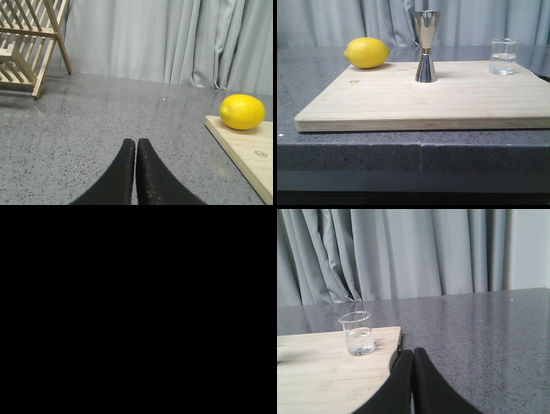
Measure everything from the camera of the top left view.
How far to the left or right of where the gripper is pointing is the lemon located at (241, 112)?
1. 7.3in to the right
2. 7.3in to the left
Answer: 1
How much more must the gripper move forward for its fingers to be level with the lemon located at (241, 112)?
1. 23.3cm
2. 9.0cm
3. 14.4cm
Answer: 1
